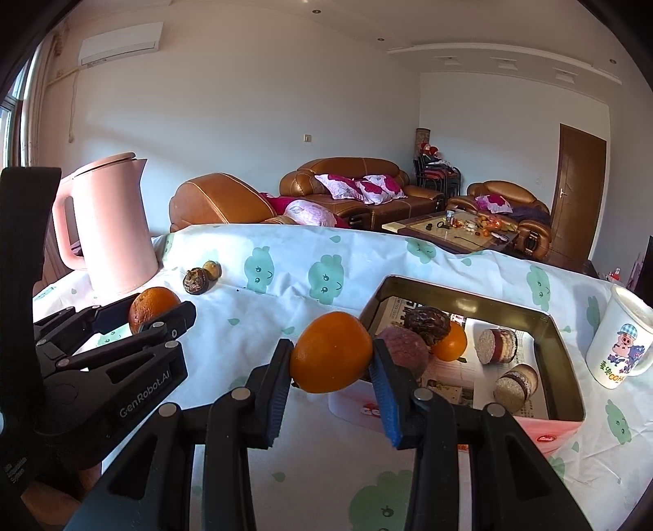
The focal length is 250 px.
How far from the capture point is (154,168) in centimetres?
161.8

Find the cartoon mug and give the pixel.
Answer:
(618, 338)

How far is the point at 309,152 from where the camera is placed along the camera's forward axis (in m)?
2.643

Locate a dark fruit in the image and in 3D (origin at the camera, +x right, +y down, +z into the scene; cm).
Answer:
(426, 320), at (7.5, 3.0, 18.1)

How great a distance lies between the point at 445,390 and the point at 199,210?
4.574ft

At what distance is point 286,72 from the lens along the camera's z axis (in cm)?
198.8

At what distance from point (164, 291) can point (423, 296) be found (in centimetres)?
24.4

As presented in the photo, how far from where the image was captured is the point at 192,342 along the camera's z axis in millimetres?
227

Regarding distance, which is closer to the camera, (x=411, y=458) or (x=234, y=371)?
(x=411, y=458)

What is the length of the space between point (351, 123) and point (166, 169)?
2.345 m

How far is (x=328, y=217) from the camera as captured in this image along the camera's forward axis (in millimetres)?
1408

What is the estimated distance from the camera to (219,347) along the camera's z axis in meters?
0.223

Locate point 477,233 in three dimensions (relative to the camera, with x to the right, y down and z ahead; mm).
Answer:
(1099, -354, 1609)

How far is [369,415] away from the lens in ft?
0.490

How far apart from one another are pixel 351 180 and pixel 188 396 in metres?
2.619

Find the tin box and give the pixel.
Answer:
[567,364]

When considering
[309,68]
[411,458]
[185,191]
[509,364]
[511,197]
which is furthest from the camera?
[511,197]

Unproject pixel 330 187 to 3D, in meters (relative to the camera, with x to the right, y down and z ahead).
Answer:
(0.010, -0.919, 2.333)

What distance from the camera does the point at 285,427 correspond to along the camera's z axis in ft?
0.508

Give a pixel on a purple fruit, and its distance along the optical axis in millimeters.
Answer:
[403,353], 163 millimeters

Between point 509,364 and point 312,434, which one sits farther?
point 509,364
